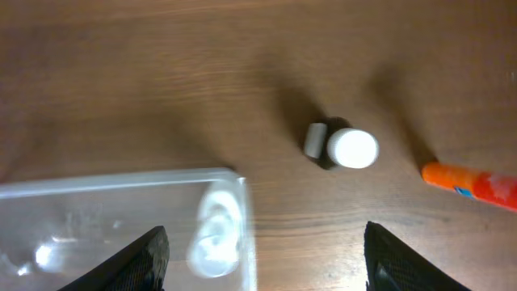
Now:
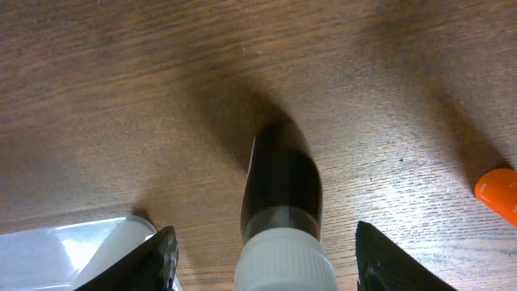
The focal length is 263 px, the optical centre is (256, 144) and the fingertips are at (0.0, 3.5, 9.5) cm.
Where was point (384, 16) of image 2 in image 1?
[378, 78]
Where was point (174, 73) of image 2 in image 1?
[272, 89]
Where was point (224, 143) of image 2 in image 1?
[292, 130]
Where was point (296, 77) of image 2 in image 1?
[334, 100]
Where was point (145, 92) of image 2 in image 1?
[254, 96]
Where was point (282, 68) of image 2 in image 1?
[328, 94]
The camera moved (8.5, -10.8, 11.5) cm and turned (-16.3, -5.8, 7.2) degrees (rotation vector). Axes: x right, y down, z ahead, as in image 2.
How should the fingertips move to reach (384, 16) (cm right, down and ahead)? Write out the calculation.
In image 1: (378, 78)
Lens distortion: small
Corrected for the turn = (378, 78) rotated by (16.3, 5.8, -7.2) degrees = (416, -38)
Parallax in y = -38 − 16 = -54 px
Pixels from centre = -38 − 144 = -182 px
Depth = (focal length × move down − pixels from centre × move ahead) / parallax = (263 × (-10.8) − (-182) × 11.5) / (-54) = (-2840.4 − (-2093)) / (-54) = -747.4 / (-54) = 13.8 cm
Right of the camera = (x − centre x) × depth / focal length = (384 − 256) × 13.8 / 263 = 6.7 cm
Down from the camera = (y − centre y) × depth / focal length = (16 − 144) × 13.8 / 263 = -6.7 cm
Offset = (right, down, depth) − fingertips = (6.7, -6.7, 13.8) − (0.0, 3.5, 9.5) = (6.7, -10.2, 4.3) cm
Would the fingertips close on that exact spot? no
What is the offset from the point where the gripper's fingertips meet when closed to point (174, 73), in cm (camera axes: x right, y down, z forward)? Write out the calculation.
In image 1: (272, 89)
Lens distortion: small
Corrected for the turn = (272, 89) rotated by (16.3, 5.8, -7.2) degrees = (289, -1)
Parallax in x = 289 − 174 = 115 px
Pixels from centre = 289 − 256 = 33 px
Depth = (focal length × move right − pixels from centre × move ahead) / parallax = (263 × 8.5 − 33 × 11.5) / 115 = (2235.5 − 379.5) / 115 = 1856 / 115 = 16.1 cm
Right of the camera = (x − centre x) × depth / focal length = (174 − 256) × 16.1 / 263 = -5.0 cm
Down from the camera = (y − centre y) × depth / focal length = (73 − 144) × 16.1 / 263 = -4.3 cm
Offset = (right, down, depth) − fingertips = (-5.0, -4.3, 16.1) − (0.0, 3.5, 9.5) = (-5.0, -7.8, 6.6) cm
Would the fingertips close on that exact spot? no
